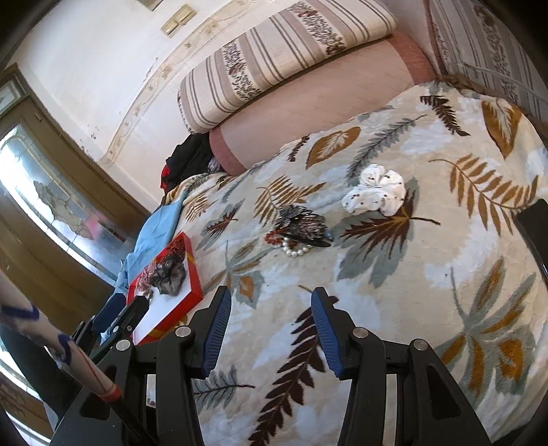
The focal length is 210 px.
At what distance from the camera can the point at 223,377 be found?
23.2cm

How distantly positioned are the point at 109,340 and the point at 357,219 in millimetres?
318

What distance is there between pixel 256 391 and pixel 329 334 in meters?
0.183

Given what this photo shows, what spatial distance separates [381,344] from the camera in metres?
0.067

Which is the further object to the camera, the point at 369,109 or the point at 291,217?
the point at 369,109

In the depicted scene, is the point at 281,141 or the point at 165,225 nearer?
the point at 281,141

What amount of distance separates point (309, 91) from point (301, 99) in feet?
0.112

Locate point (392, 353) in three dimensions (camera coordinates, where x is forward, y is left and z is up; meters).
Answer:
(0.066, -0.050, -0.048)

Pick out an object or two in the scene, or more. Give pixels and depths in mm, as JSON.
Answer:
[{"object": "clip", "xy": [303, 224], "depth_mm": 289}, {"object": "white scrunchie", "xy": [375, 194], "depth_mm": 225}]

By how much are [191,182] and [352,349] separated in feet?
2.777

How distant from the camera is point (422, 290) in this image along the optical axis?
166 millimetres

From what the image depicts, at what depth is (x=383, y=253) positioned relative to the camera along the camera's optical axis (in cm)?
22.3

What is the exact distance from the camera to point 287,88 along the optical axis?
496mm

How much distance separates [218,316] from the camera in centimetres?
9.4

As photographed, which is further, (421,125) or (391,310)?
(421,125)

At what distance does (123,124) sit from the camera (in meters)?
0.888

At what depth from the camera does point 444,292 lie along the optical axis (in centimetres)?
14.6

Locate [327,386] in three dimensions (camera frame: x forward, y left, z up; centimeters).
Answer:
(16.2, -5.6, -14.5)
